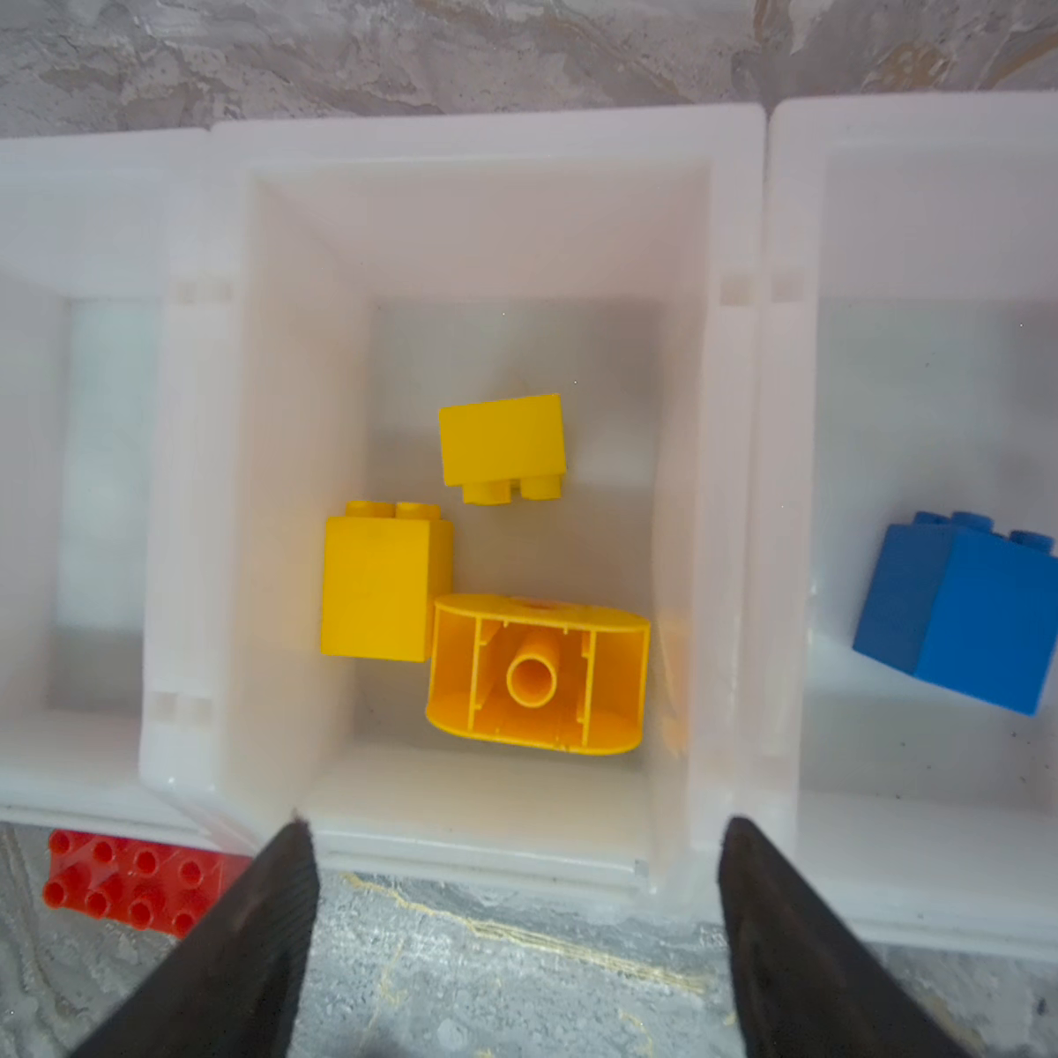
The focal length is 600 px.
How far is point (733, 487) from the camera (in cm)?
11.7
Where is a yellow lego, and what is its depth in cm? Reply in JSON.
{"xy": [504, 443], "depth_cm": 15.3}
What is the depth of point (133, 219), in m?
0.16
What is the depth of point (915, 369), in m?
0.18
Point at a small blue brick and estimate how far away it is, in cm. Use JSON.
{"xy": [969, 592], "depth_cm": 15.1}
